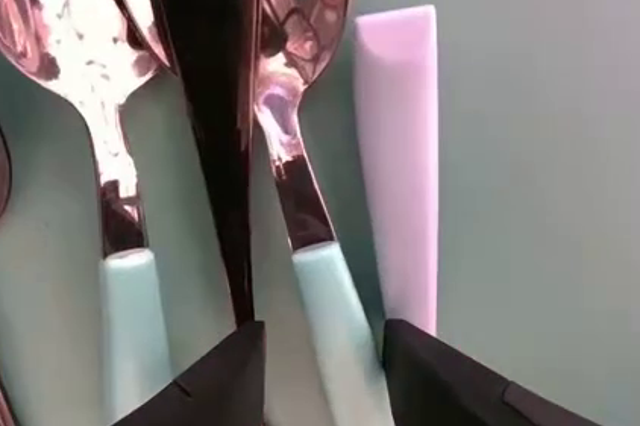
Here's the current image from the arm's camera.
Of the teal-handled spoon at (x=328, y=341) and the dark handle at (x=216, y=129), the manipulator's fingertips sit nearer to the teal-handled spoon.
Seen from the wrist camera, the pale-handled spoon at (x=129, y=326) sits off the gripper axis vertically, at 7 mm up.
Horizontally, the pale-handled spoon at (x=129, y=326) is offset from the gripper to the left.
Seen from the camera, the teal handle at (x=335, y=378) lies at a depth of 110 mm.
